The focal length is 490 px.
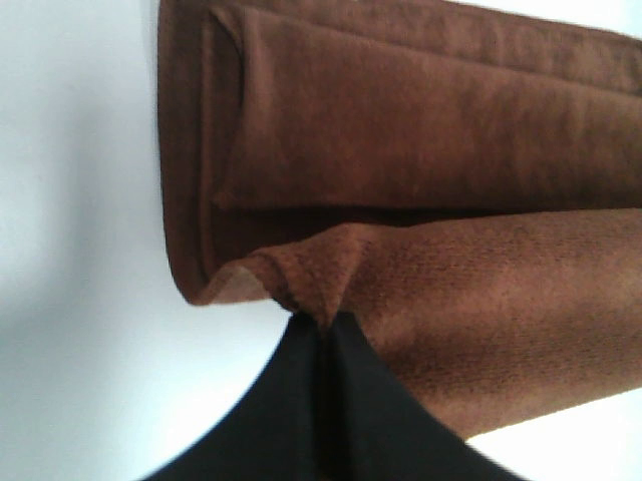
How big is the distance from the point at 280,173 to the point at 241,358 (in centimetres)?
7.7

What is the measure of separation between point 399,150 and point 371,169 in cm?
1.6

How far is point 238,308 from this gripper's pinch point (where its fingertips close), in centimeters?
8.7

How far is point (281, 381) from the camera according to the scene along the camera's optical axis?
86mm

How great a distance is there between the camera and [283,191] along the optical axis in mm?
197

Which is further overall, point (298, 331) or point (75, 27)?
point (75, 27)

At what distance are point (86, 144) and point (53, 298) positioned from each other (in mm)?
54

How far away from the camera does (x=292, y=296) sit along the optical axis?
4.66 inches

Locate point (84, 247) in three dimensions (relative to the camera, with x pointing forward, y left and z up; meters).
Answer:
(0.174, 0.082, -0.010)

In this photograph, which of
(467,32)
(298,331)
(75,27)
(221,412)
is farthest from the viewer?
(467,32)

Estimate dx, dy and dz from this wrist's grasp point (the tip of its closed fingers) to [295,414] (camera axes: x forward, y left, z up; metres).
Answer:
(-0.045, 0.004, 0.002)

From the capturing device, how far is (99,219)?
176mm

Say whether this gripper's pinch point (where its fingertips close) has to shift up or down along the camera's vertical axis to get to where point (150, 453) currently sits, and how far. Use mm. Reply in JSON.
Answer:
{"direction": "down", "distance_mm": 56}

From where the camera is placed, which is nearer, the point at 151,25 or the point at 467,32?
the point at 151,25

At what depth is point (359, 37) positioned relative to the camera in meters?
0.215

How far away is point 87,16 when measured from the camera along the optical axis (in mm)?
172

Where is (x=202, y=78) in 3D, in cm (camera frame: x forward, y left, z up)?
(18.9, 4.4, 5.3)

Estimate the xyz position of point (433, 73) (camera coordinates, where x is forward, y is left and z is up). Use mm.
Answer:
(224, -52, 66)

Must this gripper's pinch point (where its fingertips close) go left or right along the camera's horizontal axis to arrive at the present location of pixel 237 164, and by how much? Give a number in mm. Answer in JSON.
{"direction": "left", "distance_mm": 31}

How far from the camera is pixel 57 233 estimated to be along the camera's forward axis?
0.170m

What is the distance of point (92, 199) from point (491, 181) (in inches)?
6.76

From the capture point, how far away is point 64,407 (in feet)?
0.568

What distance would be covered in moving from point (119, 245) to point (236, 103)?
2.70 inches

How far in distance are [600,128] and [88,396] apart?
269 millimetres

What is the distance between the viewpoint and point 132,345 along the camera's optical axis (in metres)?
0.183

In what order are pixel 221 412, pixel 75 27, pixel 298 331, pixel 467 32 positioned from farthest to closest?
pixel 467 32 → pixel 221 412 → pixel 75 27 → pixel 298 331
